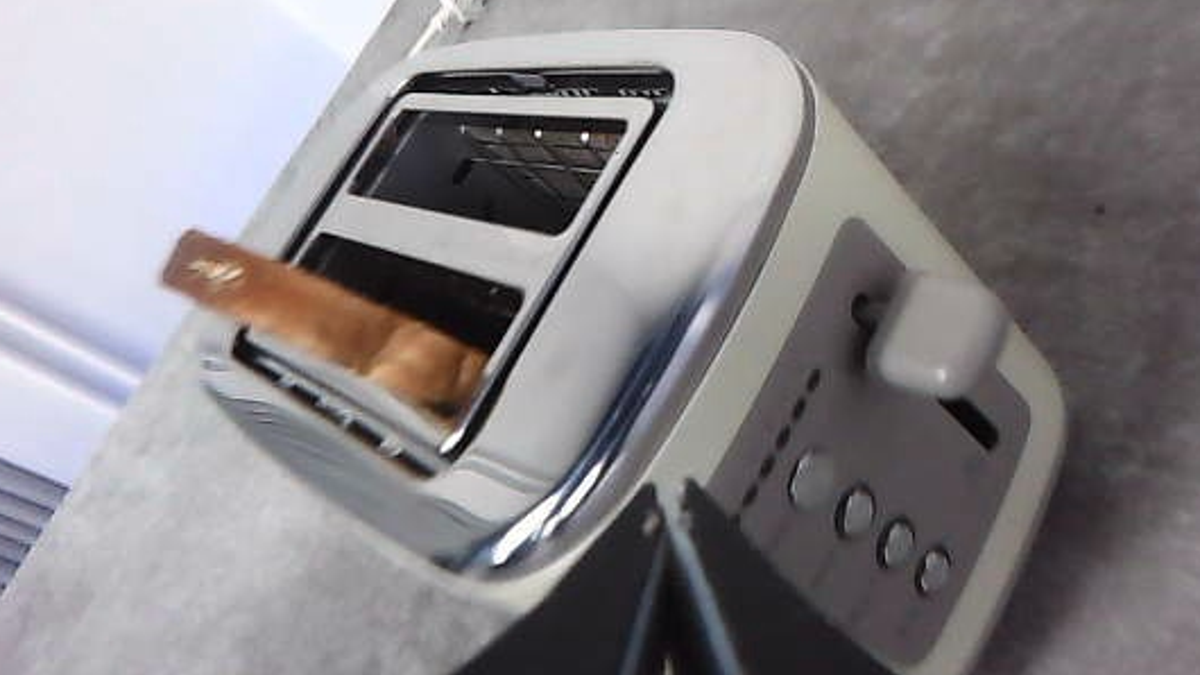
If a laser pointer's dot moved from the lever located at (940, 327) to the toaster on a screen displaying this picture, would it travel left or right?
Options: right | left
left
Would the NumPy slice img[:, :img.shape[1] // 2] include the lever?
Options: no | yes
no
